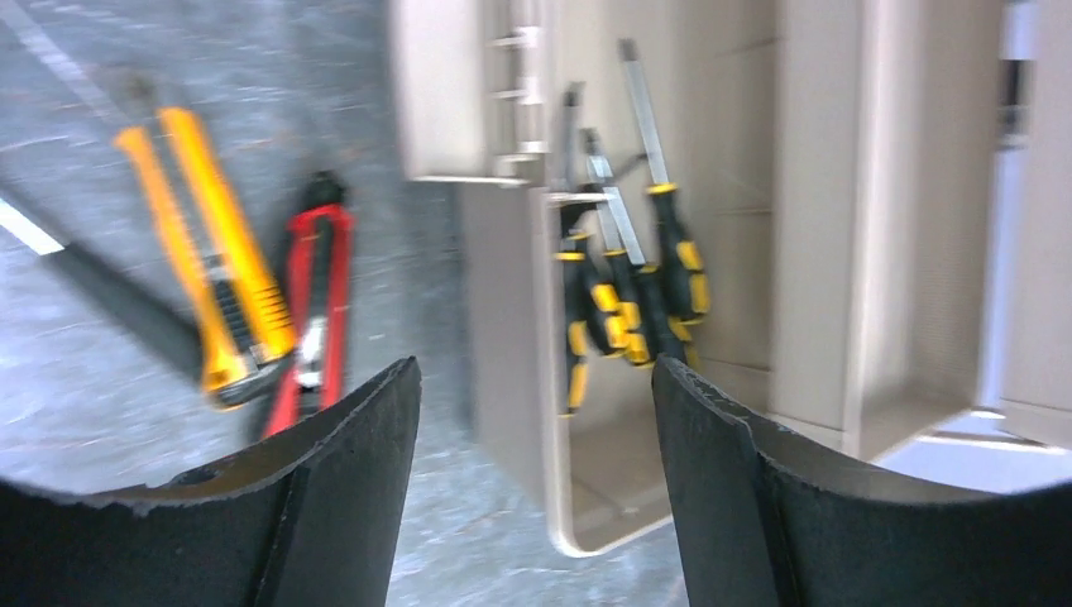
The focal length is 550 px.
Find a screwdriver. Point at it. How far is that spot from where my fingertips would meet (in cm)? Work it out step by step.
Where the fingertips would meet: pixel (537, 373), depth ≈ 14.9 cm
Screwdriver: pixel (683, 281), depth ≈ 38.7 cm
Forward = object depth - fingertip depth = 38.7 - 14.9 = 23.8 cm
Right of the fingertips ≈ 10.0 cm
Down from the fingertips ≈ -3.6 cm
Distance = √(forward² + right² + down²) = √(23.8² + 10.0² + (-3.6)²) = 26.1 cm
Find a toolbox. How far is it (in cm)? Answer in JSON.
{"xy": [876, 376], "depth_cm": 36.1}
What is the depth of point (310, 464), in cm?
7.9
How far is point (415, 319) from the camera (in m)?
0.307
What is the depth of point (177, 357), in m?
0.234
